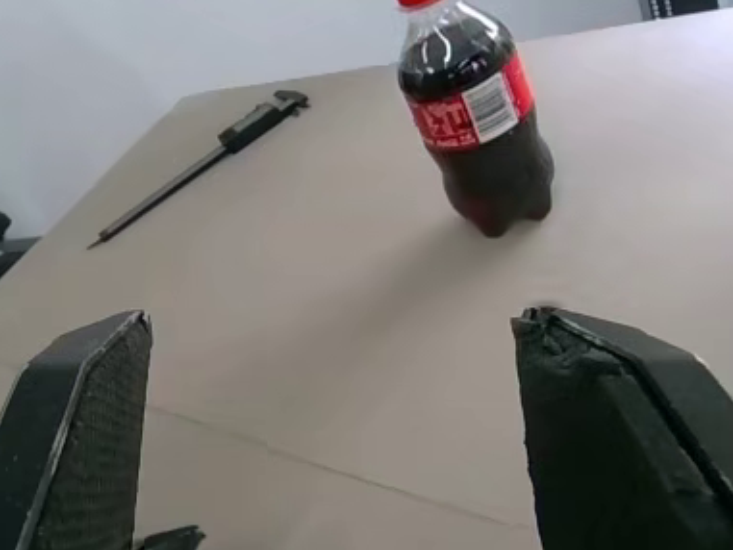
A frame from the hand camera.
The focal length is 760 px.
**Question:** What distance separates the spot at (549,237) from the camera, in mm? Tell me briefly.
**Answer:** 401 mm.

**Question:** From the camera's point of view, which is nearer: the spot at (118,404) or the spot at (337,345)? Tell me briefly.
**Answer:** The spot at (118,404) is nearer the lens.

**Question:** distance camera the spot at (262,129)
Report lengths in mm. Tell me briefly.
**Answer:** 652 mm or so.

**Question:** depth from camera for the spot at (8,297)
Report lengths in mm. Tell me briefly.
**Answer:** Estimated at 651 mm.

